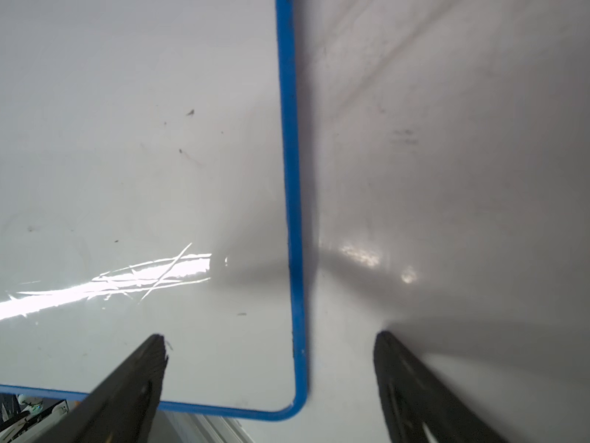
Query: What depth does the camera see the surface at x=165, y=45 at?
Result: 8.8 cm.
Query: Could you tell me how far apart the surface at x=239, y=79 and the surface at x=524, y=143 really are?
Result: 8.5 cm.
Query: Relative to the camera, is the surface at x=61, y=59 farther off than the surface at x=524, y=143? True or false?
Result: True.
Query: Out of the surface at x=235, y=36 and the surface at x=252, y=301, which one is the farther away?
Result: The surface at x=252, y=301.
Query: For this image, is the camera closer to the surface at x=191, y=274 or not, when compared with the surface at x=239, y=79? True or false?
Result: False.
